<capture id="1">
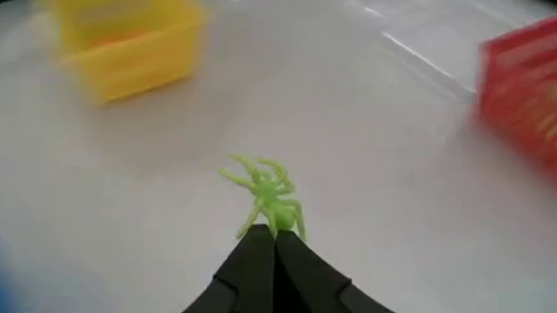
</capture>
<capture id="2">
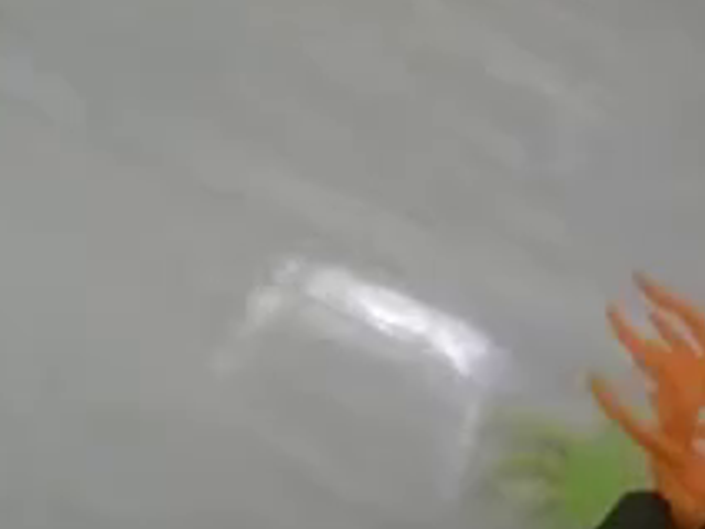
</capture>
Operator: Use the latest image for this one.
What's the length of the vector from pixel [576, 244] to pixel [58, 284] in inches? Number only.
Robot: 2.7
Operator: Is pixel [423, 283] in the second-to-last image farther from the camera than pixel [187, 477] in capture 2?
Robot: Yes
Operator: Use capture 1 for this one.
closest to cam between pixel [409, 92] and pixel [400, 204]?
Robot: pixel [400, 204]
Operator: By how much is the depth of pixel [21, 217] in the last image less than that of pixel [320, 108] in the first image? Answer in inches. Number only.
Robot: 7.4
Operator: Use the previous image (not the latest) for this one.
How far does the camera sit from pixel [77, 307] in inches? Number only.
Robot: 8.9
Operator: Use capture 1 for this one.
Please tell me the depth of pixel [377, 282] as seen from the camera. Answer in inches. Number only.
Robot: 9.6
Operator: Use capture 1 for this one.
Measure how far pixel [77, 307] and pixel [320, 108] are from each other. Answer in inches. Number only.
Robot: 8.9
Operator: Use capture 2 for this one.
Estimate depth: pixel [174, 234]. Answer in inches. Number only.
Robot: 6.0
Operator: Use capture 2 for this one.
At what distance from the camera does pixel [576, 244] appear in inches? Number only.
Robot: 5.9
